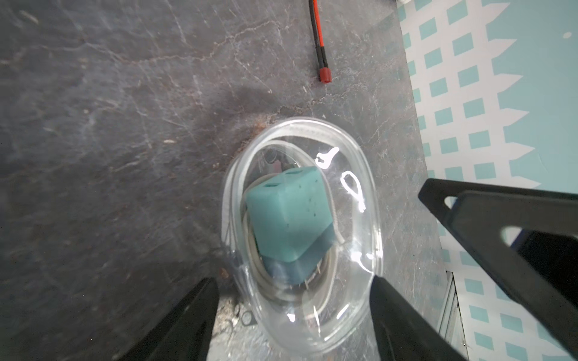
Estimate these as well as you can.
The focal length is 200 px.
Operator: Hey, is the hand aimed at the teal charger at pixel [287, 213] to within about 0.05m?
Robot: yes
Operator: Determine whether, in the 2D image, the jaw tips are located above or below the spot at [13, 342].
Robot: above
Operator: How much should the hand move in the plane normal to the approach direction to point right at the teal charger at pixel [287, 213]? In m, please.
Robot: 0.002 left; 0.032 up
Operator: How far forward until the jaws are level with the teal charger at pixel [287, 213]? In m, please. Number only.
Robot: 0.013
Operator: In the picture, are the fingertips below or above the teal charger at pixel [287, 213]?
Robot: below
